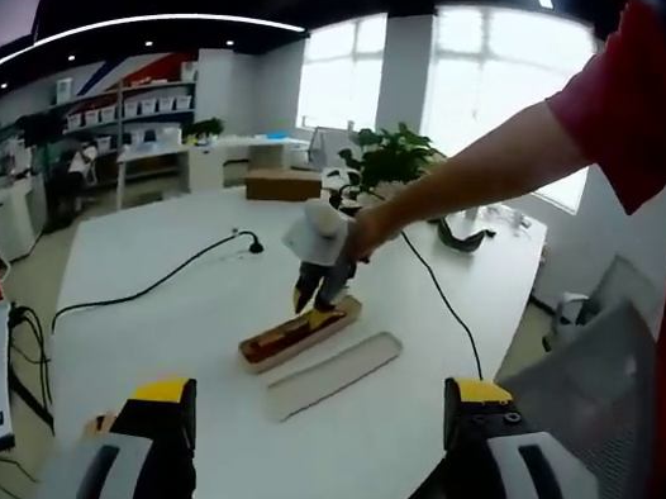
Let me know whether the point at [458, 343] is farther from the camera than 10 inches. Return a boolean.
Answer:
true
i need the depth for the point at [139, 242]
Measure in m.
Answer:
Roughly 0.631 metres from the viewpoint.
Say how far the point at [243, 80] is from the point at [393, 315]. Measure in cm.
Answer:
roughly 610.7 centimetres
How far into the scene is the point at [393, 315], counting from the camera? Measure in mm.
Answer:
Roughly 503 millimetres.
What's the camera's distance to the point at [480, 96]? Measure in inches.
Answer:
77.9 inches or so.
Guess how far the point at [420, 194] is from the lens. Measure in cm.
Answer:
Looks like 30.8 centimetres.
